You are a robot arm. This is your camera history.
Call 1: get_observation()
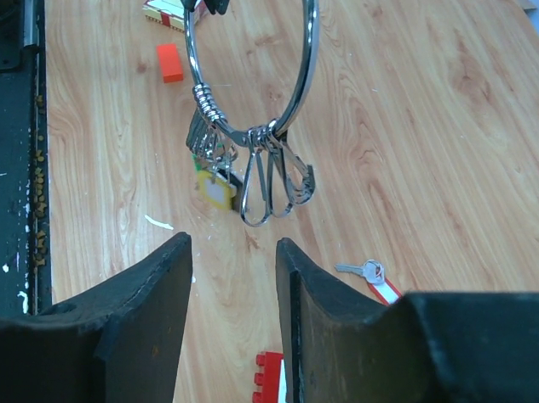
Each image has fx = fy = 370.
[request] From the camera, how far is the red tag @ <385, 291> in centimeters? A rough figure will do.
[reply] The depth is 39 cm.
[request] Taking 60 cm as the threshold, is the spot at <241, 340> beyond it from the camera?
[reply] No.
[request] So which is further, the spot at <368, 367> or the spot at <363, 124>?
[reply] The spot at <363, 124> is the farther one.
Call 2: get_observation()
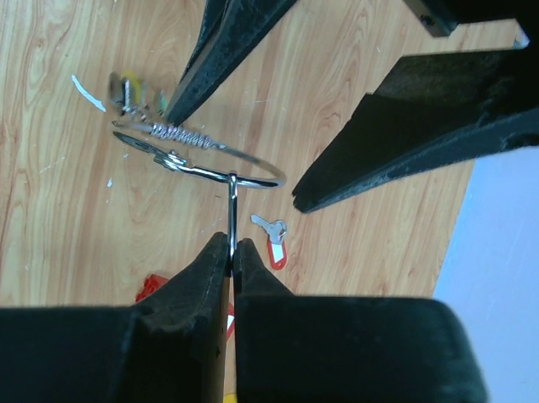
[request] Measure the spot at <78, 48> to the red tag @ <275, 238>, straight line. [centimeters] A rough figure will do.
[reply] About 26 cm, straight-line.
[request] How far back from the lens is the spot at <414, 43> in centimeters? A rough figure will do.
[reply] Its depth is about 47 cm.
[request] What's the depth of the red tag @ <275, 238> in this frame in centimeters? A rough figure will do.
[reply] Close to 41 cm.
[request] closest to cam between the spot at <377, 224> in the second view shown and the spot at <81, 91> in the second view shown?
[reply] The spot at <81, 91> in the second view shown, I think.
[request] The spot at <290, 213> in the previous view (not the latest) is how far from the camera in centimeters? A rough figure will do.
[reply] That's 41 cm.
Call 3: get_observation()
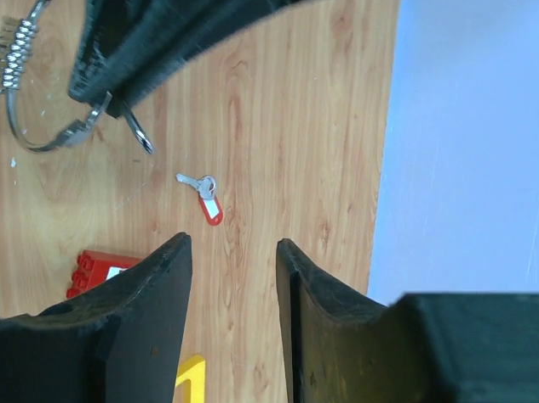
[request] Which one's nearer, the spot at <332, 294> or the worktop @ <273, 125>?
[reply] Looks like the spot at <332, 294>.
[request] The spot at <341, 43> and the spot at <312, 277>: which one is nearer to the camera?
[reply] The spot at <312, 277>, it seems.
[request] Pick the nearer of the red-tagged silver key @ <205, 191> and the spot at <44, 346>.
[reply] The spot at <44, 346> sits closer.
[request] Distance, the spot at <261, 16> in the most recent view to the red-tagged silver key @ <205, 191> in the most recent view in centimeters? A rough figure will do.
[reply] Estimated: 30 cm.
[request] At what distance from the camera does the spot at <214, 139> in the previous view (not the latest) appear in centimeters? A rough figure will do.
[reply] Somewhere near 34 cm.
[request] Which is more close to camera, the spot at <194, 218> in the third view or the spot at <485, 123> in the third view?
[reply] Pretty sure it's the spot at <194, 218> in the third view.
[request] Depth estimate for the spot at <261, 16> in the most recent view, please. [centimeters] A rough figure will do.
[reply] Maybe 12 cm.
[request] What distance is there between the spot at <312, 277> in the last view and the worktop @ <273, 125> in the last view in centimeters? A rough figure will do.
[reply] Around 39 cm, point to point.
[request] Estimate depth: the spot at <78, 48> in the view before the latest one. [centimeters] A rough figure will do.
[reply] The spot at <78, 48> in the view before the latest one sits about 26 cm away.
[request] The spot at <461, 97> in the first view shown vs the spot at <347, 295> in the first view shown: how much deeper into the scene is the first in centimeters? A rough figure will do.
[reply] Approximately 42 cm.
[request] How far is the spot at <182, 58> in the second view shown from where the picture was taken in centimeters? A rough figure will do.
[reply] Estimated at 30 cm.
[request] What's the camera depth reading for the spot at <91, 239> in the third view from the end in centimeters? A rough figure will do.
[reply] The camera is 37 cm from the spot at <91, 239> in the third view from the end.
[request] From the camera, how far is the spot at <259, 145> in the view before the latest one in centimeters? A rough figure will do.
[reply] It's about 37 cm away.
